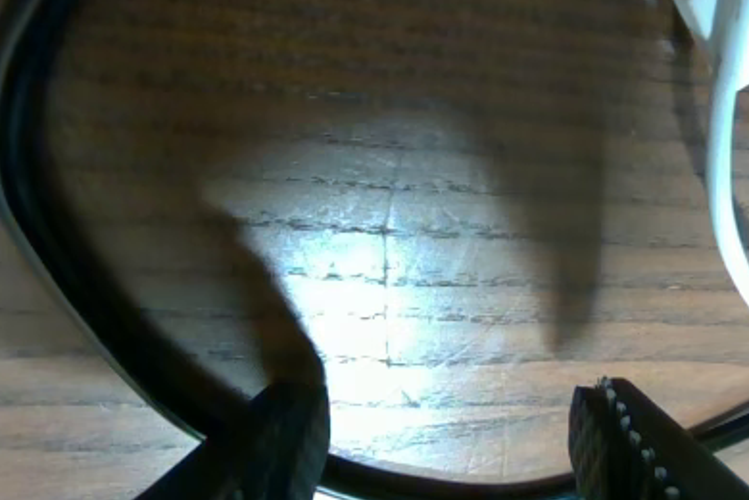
Input: Which way should the end effector shift to line up with the heavier-looking black curve located at x=27, y=174, left or right?
Output: Left.
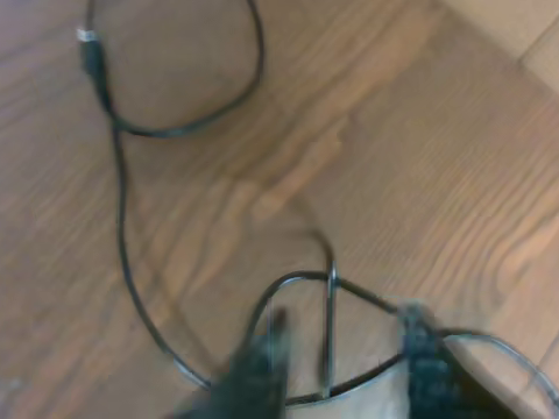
Input: Which way should the end effector shift to line up with the small plug located at x=89, y=42, left or right?
Output: Left.
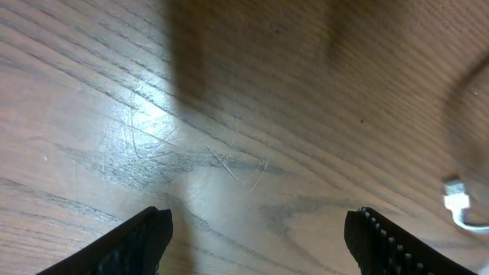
Input: Which way should the end effector shift to line up with the white plug located at x=457, y=200, left or right?
Output: Right.
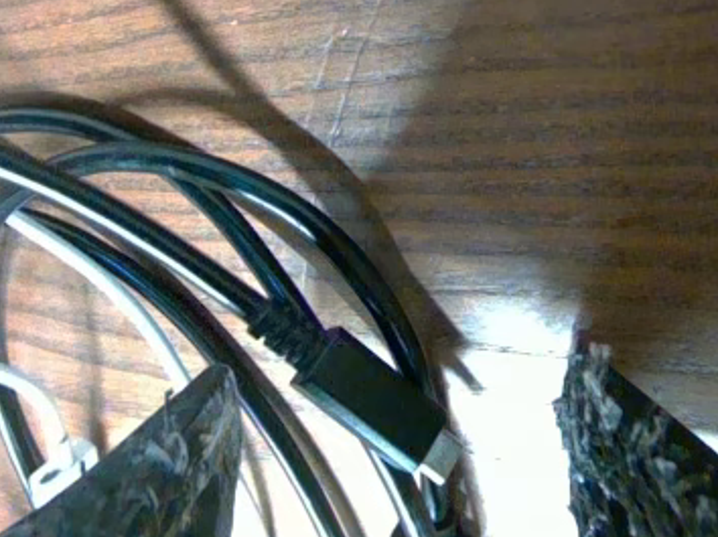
Input: Which way should the end effector shift to line up with the small white plug located at x=53, y=469, left or right?
Output: Left.
